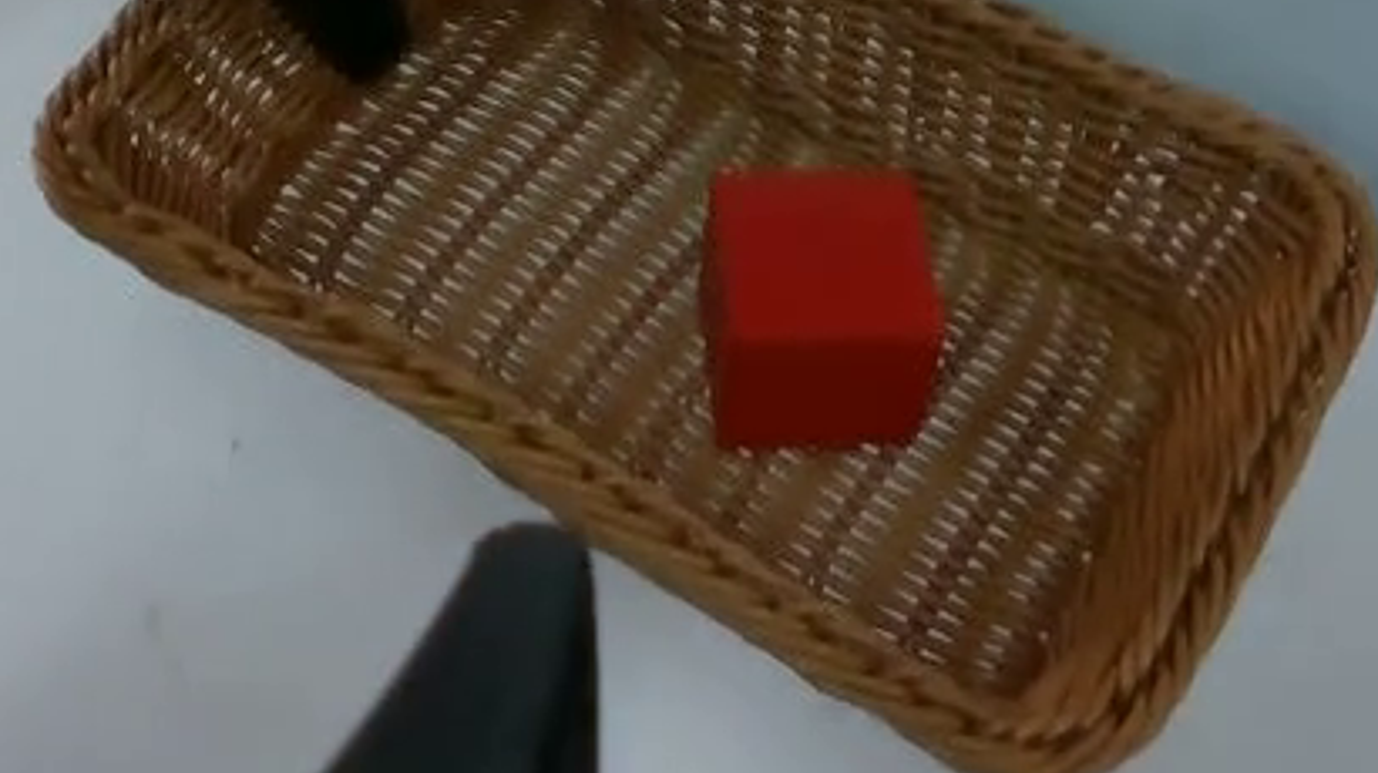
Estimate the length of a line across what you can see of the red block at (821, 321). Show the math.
Real span ≈ 8.0 cm
Opposite edges: (821, 173), (821, 445)
Span in the image = 445 - 173 = 272 px
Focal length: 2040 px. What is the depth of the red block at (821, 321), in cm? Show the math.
Depth = focal length * real span / span in the image = 2040 * 8.0 / 272 = 60.0 cm
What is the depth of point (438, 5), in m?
0.706
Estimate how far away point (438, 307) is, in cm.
63.8
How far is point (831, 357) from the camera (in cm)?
57.6
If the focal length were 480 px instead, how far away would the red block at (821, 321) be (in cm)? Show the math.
Depth = focal length * real span / span in the image = 480 * 8.0 / 272 = 14.1 cm
